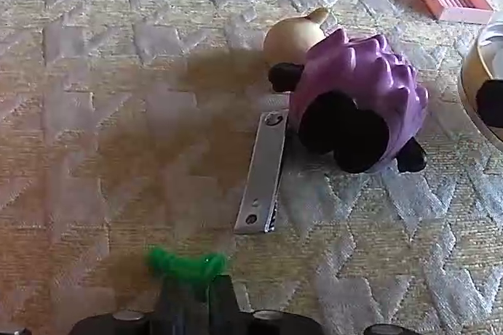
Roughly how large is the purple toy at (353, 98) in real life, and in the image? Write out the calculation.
Actual span ≈ 5.1 cm
Edge pixels: (320, 41), (390, 161)
Span in pixels = sqrt((390 - 320)^2 + (161 - 41)^2) = 139 px
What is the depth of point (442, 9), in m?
0.283
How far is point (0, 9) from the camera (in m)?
0.261
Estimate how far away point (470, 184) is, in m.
0.212
